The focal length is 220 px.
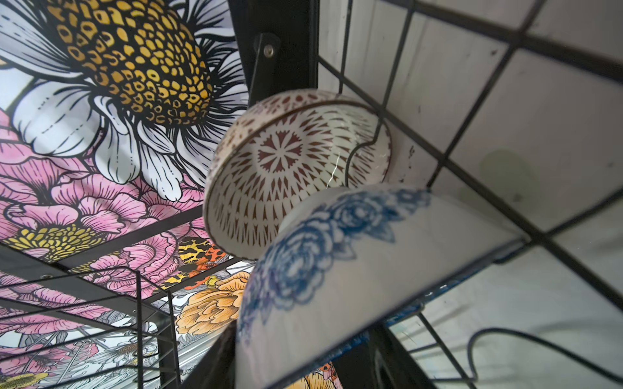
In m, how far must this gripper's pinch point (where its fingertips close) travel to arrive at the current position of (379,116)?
0.099

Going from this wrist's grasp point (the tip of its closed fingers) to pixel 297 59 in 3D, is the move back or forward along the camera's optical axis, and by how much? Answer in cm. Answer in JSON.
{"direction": "forward", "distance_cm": 4.3}

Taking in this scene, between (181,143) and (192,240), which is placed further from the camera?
(192,240)

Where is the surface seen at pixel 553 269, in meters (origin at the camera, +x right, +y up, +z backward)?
(0.073, -0.017, -0.064)

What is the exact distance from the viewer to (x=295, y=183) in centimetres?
17.5

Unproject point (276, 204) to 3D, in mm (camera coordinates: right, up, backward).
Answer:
(-22, 1, -171)

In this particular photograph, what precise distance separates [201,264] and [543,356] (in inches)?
15.61

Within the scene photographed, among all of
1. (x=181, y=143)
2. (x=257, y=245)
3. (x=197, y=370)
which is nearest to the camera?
(x=197, y=370)

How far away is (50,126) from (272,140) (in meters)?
0.168

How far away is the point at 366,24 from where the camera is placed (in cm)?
9.4

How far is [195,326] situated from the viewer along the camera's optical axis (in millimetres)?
541

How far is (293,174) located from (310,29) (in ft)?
0.285

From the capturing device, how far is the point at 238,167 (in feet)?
0.455

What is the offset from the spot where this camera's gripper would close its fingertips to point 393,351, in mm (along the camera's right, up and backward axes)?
(29, 8, 26)

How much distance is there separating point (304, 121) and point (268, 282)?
101 millimetres

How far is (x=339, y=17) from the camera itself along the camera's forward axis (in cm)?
10.7

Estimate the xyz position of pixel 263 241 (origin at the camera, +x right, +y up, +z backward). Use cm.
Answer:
(-3.0, -2.4, -15.8)

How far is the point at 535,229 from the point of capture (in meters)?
0.064

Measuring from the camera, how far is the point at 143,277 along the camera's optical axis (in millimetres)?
327

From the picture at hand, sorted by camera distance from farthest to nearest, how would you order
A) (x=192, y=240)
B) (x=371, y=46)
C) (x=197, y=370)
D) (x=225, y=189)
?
(x=192, y=240)
(x=225, y=189)
(x=371, y=46)
(x=197, y=370)

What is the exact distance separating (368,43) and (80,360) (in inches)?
25.34

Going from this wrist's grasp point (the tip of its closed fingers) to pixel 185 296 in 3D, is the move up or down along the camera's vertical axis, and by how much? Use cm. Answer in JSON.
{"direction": "down", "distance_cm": 11.2}

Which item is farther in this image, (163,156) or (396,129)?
(163,156)

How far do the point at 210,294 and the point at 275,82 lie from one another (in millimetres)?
450

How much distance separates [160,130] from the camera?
0.645 feet

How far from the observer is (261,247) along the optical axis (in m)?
0.155
